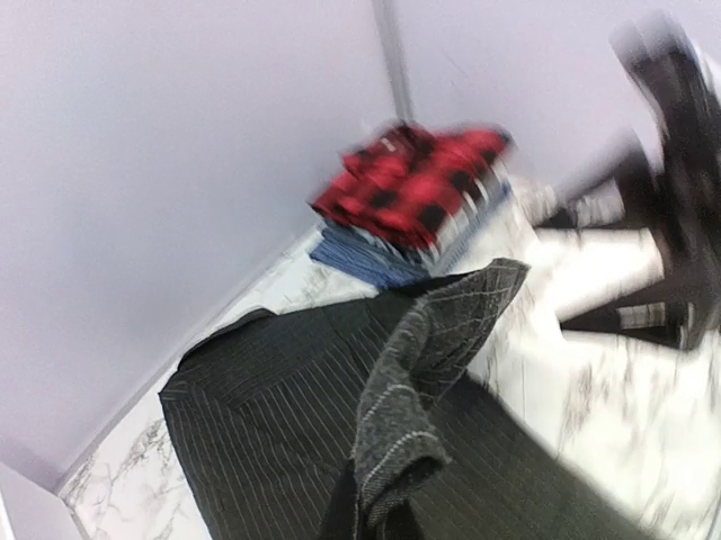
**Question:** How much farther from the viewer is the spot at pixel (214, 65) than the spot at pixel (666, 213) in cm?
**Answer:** ~27.2cm

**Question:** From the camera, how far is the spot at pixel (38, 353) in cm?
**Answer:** ~36.8cm

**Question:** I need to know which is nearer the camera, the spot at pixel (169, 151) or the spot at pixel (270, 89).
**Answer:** The spot at pixel (169, 151)

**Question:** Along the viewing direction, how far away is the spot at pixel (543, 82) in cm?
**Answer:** ~52.8cm

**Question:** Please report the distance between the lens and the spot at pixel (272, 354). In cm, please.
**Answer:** ~48.1cm

